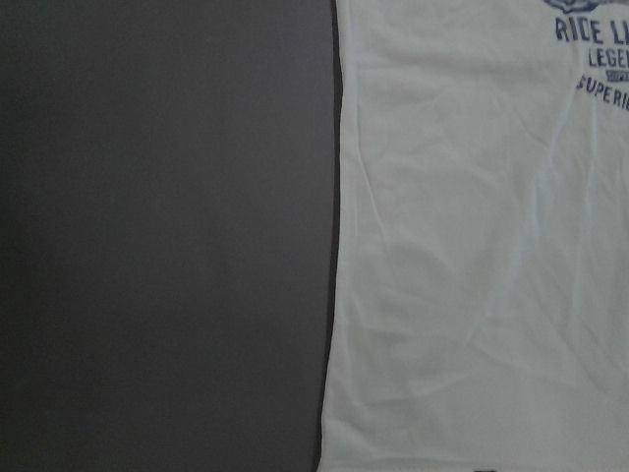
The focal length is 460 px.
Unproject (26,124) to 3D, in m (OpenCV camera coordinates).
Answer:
(-0.142, -0.056, 0.223)

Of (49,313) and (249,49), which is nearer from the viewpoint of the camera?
(49,313)

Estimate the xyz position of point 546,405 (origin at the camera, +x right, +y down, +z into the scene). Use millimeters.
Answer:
(126, 90, 247)

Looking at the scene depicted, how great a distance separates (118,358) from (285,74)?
0.168 m

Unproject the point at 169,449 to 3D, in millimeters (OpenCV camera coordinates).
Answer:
(-68, 98, 212)

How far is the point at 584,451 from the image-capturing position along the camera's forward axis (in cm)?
24.6

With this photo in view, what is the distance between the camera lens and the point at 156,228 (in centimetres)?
22.5

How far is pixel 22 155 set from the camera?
221 mm

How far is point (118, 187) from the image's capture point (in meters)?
0.225

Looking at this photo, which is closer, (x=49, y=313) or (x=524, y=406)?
(x=49, y=313)

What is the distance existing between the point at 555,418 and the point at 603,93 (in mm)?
191

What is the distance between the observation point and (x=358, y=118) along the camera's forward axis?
0.251 metres

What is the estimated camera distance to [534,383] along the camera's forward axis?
247 millimetres

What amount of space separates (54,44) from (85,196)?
8.1cm

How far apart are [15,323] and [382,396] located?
17.9 centimetres

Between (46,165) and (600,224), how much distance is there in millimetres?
300

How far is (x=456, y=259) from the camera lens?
9.81 inches

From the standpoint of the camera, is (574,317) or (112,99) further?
(574,317)

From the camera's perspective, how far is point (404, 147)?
253 millimetres

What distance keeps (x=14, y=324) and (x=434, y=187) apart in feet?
0.723

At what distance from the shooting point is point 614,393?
25.4cm
